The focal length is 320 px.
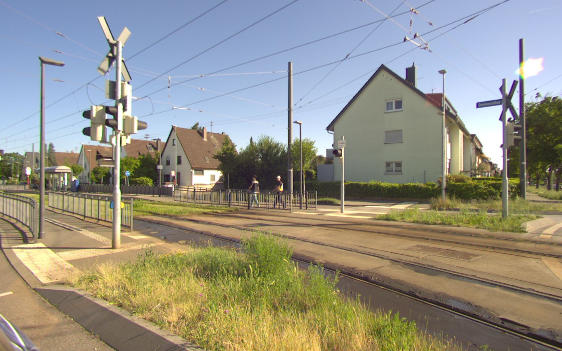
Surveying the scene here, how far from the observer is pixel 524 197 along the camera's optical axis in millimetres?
18483

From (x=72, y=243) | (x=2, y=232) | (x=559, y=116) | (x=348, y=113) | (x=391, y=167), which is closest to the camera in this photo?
(x=72, y=243)

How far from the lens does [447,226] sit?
10.2m

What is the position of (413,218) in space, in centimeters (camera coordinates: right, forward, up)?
(505, 1246, -159)

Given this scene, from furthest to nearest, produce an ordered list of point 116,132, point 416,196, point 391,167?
point 391,167 > point 416,196 > point 116,132

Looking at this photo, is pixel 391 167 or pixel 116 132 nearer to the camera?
pixel 116 132

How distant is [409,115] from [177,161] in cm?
3498

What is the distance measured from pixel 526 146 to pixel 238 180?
118ft

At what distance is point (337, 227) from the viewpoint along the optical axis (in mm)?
10470

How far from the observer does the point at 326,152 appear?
33632mm

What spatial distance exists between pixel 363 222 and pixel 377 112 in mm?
20939

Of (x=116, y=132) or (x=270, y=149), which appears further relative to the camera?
(x=270, y=149)

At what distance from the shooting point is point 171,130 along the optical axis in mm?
50808

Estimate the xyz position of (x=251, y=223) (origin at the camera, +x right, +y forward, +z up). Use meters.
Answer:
(-1.04, 11.39, -1.65)

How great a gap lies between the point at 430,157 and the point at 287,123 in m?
12.4

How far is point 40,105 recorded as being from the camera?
8239mm

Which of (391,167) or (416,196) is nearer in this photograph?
(416,196)

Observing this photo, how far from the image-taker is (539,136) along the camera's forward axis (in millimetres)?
37289

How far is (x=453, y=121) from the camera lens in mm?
28364

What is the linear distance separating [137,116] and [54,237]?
4.15 m

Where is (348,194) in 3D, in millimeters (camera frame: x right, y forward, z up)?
(5479, 26126, -1496)

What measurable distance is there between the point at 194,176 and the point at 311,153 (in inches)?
1112

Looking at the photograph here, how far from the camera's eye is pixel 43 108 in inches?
325
